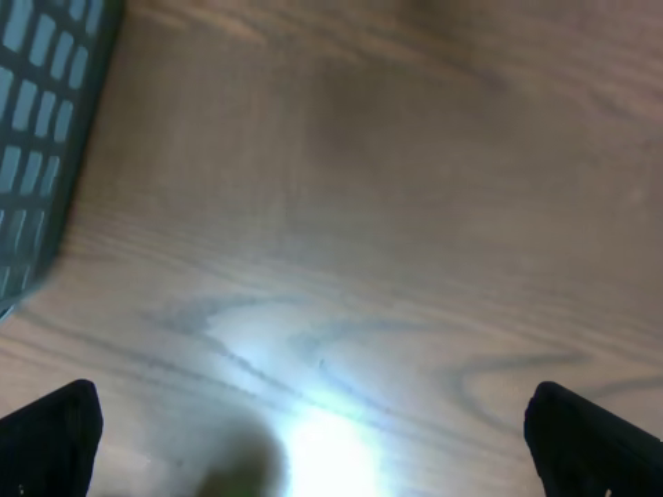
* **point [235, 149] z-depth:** 334 millimetres
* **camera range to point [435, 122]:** 335 millimetres
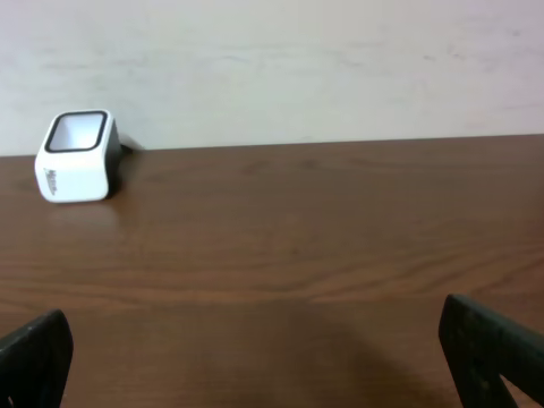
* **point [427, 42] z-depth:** 551 millimetres
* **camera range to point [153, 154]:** 591 millimetres
